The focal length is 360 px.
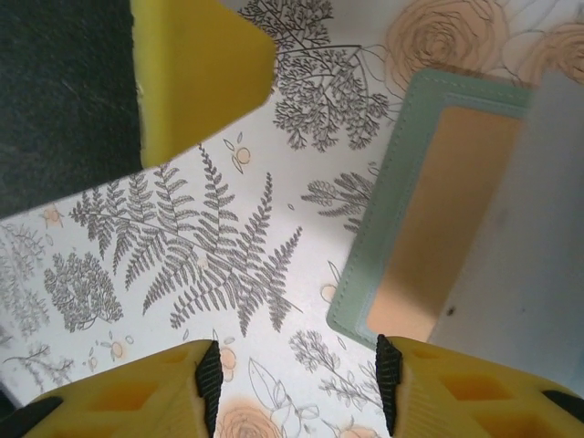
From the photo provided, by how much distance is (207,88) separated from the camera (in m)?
0.070

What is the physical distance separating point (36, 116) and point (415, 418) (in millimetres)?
85

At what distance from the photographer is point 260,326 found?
16.8 centimetres

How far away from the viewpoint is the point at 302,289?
158 millimetres

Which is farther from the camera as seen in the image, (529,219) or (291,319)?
(291,319)

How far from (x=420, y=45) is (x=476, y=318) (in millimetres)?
100

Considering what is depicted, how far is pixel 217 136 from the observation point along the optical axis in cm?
17.1

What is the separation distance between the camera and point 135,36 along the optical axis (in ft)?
0.185

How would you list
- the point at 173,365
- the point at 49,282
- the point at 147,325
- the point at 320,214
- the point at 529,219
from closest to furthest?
the point at 173,365, the point at 529,219, the point at 320,214, the point at 147,325, the point at 49,282

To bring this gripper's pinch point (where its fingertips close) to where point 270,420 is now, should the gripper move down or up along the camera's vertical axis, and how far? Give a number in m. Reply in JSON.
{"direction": "down", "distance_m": 0.061}

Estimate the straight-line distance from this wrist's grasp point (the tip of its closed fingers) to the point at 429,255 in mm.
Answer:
61

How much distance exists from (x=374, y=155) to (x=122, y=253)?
153 millimetres

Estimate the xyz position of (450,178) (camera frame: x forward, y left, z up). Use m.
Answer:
(0.122, -0.053, 0.014)

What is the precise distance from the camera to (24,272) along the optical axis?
25.1 centimetres

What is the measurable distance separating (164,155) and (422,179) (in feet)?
0.298

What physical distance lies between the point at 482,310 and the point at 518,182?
0.044m

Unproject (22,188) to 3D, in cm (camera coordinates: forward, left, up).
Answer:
(6.1, 4.7, 0.5)

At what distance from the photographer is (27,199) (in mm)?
63

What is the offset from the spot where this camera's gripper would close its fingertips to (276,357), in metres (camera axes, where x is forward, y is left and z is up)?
(0.073, 0.010, -0.029)

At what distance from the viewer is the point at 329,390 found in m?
0.155

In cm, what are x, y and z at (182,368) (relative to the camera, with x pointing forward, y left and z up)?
(7.3, 2.3, -3.1)

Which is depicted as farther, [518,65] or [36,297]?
[36,297]

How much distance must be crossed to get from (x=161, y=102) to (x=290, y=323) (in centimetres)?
12.1

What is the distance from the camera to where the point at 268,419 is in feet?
0.558

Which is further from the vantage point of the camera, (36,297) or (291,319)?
(36,297)

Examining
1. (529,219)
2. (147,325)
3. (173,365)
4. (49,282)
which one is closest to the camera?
(173,365)

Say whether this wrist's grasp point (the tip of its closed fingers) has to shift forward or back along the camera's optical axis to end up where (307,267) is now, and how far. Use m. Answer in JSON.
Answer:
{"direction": "forward", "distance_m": 0.063}
